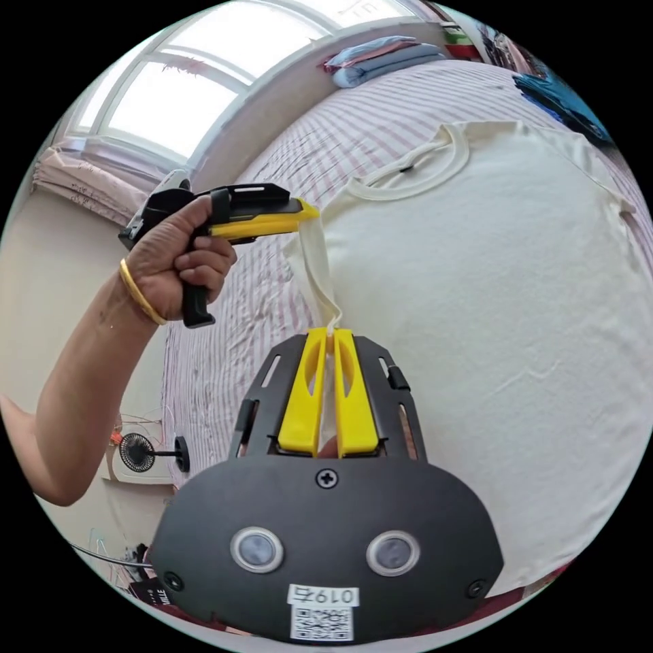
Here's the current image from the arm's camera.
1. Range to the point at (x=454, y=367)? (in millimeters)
175
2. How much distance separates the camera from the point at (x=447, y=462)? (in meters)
0.153
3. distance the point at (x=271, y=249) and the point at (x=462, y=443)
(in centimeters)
59.3
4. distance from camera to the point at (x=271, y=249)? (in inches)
20.1
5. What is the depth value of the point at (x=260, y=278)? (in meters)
0.507
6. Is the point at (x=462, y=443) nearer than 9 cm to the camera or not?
Nope.
